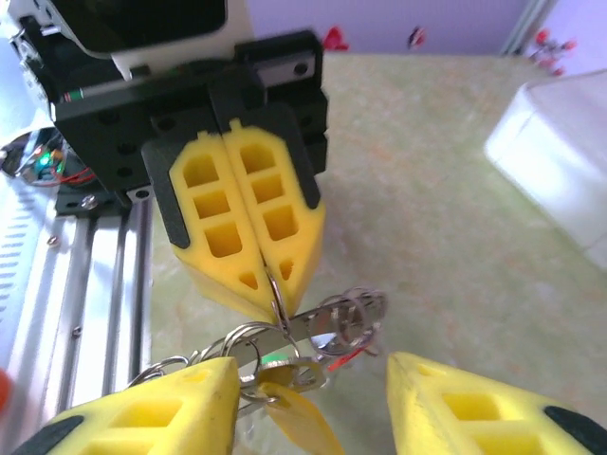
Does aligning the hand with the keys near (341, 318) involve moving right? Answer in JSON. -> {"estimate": true}
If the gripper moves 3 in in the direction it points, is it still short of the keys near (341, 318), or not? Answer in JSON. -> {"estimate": false}
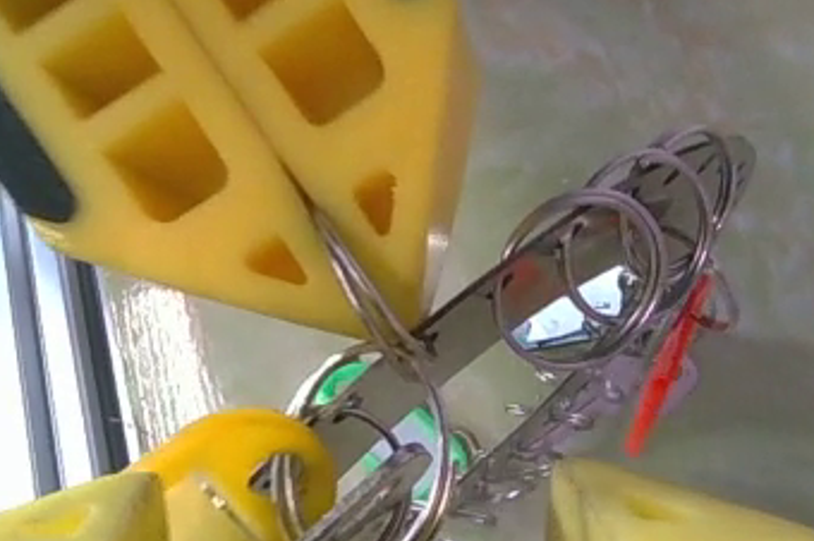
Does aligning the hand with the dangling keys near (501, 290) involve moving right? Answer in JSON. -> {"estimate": true}
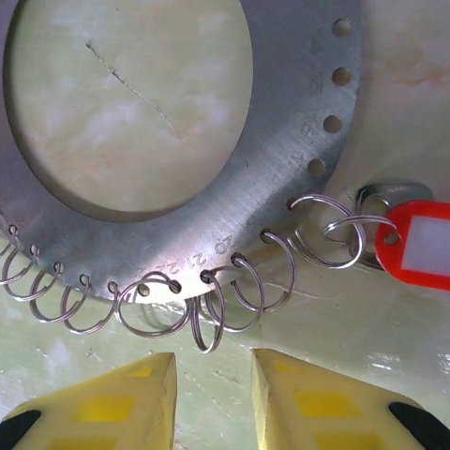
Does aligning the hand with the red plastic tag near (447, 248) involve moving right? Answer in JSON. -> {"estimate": true}
